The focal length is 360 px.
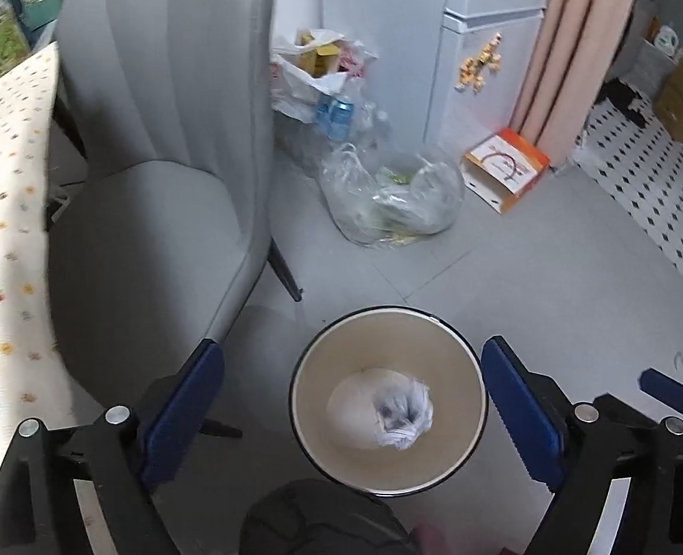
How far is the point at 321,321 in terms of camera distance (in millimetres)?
892

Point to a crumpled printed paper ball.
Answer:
(404, 411)

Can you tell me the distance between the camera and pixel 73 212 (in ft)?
1.70

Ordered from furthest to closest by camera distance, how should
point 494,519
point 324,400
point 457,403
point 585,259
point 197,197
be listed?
point 585,259 > point 494,519 > point 324,400 > point 197,197 > point 457,403

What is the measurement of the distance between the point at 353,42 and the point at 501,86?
0.46 m

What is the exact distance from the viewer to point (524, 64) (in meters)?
0.84

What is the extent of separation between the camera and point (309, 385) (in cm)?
46.5

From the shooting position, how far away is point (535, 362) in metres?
0.82

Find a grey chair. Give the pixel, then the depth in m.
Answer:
(167,119), 0.503 m

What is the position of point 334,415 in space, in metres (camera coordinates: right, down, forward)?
(-0.014, 0.249, 0.602)

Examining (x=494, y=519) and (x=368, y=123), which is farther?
(x=368, y=123)

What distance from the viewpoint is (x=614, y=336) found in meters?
0.84

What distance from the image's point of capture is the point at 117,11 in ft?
1.16

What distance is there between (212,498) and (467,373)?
670 mm

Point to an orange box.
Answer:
[507, 168]

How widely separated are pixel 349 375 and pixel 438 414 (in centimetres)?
17.2

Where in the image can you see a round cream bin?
[444,338]

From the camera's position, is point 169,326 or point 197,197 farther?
point 197,197

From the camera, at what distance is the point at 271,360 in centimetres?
84.8

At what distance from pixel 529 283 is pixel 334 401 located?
0.68 meters

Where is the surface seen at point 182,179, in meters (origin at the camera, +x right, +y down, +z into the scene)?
(-0.275, -0.163, 0.548)
